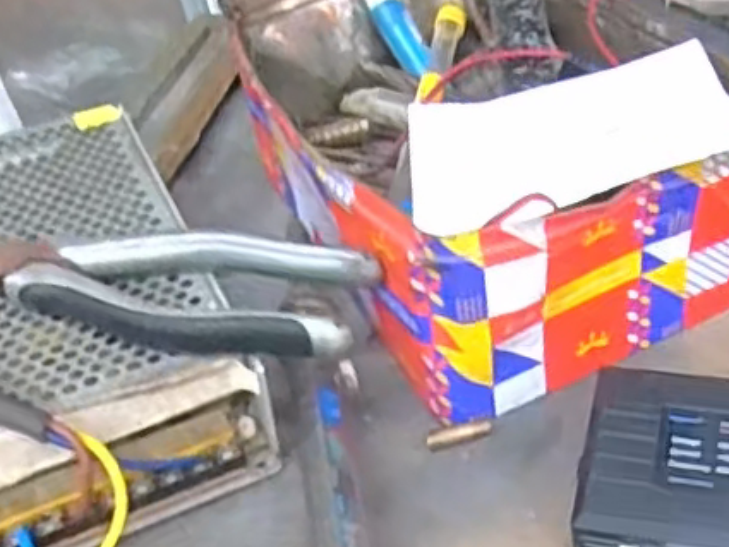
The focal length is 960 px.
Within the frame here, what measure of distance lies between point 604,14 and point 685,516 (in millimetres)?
253

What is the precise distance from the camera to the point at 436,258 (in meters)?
0.30

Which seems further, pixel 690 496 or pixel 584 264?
pixel 584 264

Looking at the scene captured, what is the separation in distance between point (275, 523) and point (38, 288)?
111 mm

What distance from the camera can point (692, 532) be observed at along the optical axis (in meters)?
0.27

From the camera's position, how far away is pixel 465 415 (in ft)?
1.12

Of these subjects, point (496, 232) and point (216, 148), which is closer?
point (496, 232)

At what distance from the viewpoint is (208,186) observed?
0.51 m

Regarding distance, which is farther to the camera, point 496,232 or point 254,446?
point 254,446

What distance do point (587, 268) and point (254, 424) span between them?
128mm

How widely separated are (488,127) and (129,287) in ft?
0.47

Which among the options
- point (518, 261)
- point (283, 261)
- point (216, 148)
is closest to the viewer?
point (518, 261)

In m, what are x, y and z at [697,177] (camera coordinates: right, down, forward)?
(0.114, -0.033, 0.316)

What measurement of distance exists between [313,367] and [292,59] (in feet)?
0.66

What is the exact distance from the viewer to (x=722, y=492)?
27.2cm

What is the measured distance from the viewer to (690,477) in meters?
0.28

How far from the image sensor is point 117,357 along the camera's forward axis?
0.32 meters

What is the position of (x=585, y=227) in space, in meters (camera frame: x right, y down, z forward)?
(0.072, -0.015, 0.306)

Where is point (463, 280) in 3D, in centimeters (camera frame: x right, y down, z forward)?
(3.2, 0.2, 30.5)

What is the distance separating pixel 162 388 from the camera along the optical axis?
31.5cm

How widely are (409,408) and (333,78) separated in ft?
0.69

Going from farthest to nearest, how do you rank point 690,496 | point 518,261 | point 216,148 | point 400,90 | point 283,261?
point 216,148 → point 400,90 → point 283,261 → point 518,261 → point 690,496

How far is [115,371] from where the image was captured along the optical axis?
1.044ft
